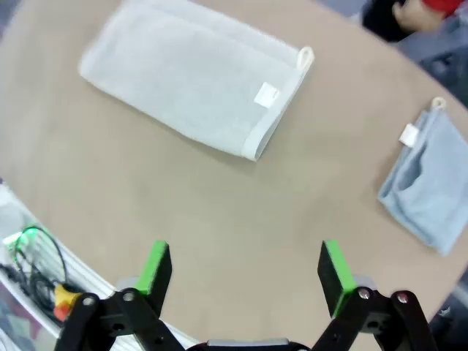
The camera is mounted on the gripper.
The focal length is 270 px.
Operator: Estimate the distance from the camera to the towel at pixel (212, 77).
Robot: approx. 14.6 in
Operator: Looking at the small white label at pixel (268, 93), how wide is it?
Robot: approx. 1.0 in
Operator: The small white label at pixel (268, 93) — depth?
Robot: approx. 14.3 in
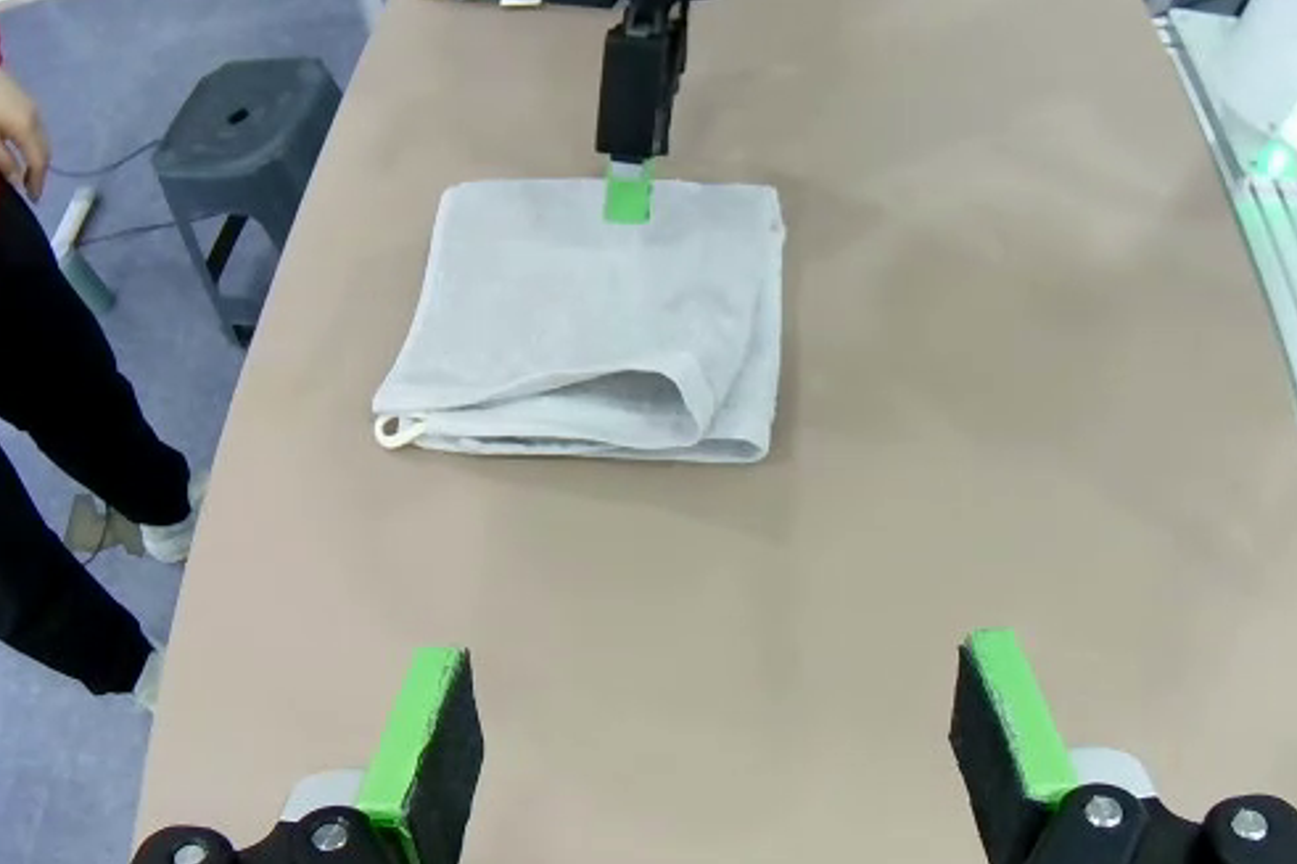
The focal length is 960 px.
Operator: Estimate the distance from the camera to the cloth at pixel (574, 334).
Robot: approx. 19.9 in
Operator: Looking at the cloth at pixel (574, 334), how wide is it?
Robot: approx. 7.9 in
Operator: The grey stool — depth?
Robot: approx. 49.1 in
